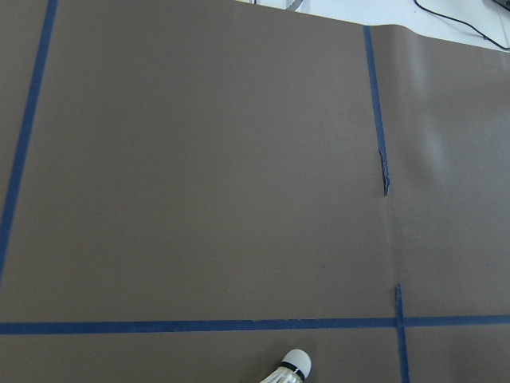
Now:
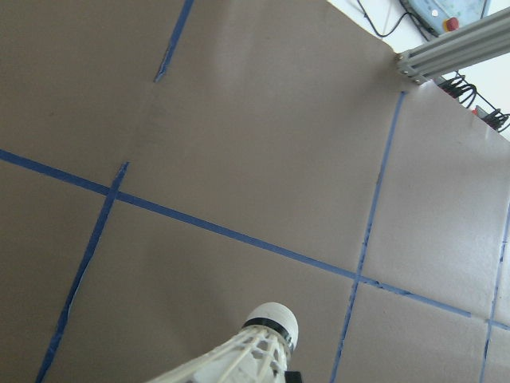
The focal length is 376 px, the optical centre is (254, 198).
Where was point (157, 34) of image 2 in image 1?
[368, 150]
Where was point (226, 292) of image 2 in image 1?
out of view
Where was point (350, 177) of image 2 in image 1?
out of view
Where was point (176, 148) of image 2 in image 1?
[430, 251]
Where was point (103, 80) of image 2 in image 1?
[348, 214]
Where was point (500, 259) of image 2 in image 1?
out of view
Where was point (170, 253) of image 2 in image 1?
[473, 364]
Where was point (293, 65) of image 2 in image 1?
[484, 121]
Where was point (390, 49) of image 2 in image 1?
out of view
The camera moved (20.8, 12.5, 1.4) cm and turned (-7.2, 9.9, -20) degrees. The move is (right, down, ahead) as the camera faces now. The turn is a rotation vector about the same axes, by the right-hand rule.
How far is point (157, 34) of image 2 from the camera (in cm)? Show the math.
In image 1: (368, 150)
Lens distortion: small
With the camera's turn undone = (368, 150) rotated by (7.2, -9.9, 20) degrees = (320, 135)
Disparity in x = 320 - 157 = 163 px
Pixels from centre = 320 - 254 = 66 px
Depth = (focal length * move right - pixels from centre * move ahead) / disparity = (376 * 20.8 - 66 * 1.4) / 163 = (7820.8 - 92.4) / 163 = 7728.4 / 163 = 47.4 cm
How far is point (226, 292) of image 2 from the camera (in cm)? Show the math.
In image 1: out of view, so can't triangulate
Depth ~ 50.3 cm
